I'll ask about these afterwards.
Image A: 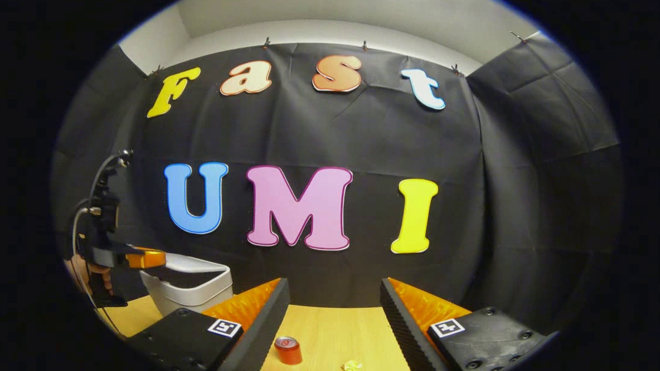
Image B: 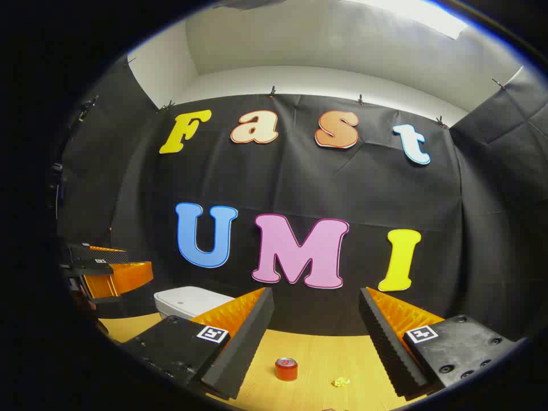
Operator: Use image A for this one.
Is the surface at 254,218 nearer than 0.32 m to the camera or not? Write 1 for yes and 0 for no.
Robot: 0
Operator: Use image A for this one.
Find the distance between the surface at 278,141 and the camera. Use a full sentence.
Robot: Along the camera's viewing axis, the surface at 278,141 is 0.640 m out.
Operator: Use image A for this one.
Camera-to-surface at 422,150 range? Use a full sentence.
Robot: The surface at 422,150 has a depth from the camera of 0.675 m.
